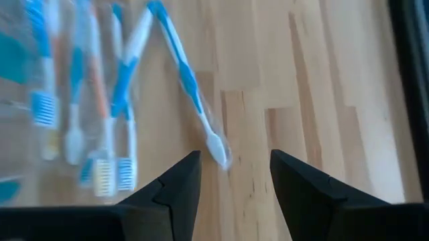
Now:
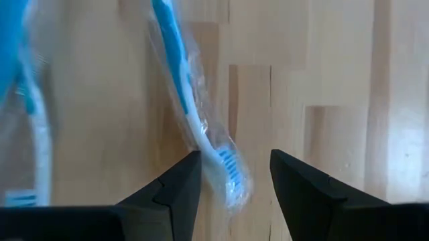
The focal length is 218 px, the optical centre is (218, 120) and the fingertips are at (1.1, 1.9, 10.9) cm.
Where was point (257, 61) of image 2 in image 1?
[235, 87]
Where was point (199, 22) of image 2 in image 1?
[202, 71]
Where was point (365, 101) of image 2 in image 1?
[297, 100]
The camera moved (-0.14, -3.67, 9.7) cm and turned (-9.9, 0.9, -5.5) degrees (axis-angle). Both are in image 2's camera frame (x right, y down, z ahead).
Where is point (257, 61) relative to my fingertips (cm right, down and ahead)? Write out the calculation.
Match in image 1: (235, 87)
Lens distortion: small
Corrected for the turn = (235, 87) rotated by (9.9, -0.9, 5.5) degrees = (237, 49)
Shift in x = 237 - 257 = -20 px
Pixels from centre = 237 - 218 = 19 px
Depth = (focal length * move right - pixels from centre * move ahead) / shift = (218 * (-0.14) - 19 * 9.7) / (-20) = (-30.52 - 184.3) / (-20) = -214.82 / (-20) = 10.7 cm
Right of the camera = (x - centre x) * depth / focal length = (257 - 218) * 10.7 / 218 = 1.9 cm
Down from the camera = (y - centre y) * depth / focal length = (61 - 120) * 10.7 / 218 = -2.9 cm
From the fingertips = (right, down, depth) - fingertips = (1.9, -2.9, 10.7) - (1.1, 1.9, 10.9) = (0.8, -4.8, -0.2) cm
Between the fingers? no
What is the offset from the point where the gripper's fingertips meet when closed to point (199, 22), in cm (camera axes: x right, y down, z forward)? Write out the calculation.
Match in image 1: (202, 71)
Lens distortion: small
Corrected for the turn = (202, 71) rotated by (9.9, -0.9, 5.5) degrees = (204, 28)
Shift in y = 28 - 22 = 6 px, too small to triangulate
Depth by eye ~ 10.0 cm
Right of the camera = (x - centre x) * depth / focal length = (199 - 218) * 10.0 / 218 = -0.9 cm
Down from the camera = (y - centre y) * depth / focal length = (22 - 120) * 10.0 / 218 = -4.5 cm
From the fingertips = (right, down, depth) - fingertips = (-0.9, -4.5, 10.0) - (1.1, 1.9, 10.9) = (-2.0, -6.4, -0.9) cm
Between the fingers? no
